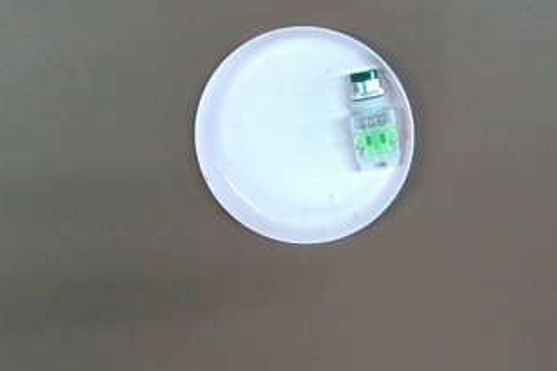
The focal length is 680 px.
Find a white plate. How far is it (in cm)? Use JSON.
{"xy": [275, 153], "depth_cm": 59.1}
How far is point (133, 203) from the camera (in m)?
0.601
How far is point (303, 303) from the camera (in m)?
0.618
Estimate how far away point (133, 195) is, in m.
0.600
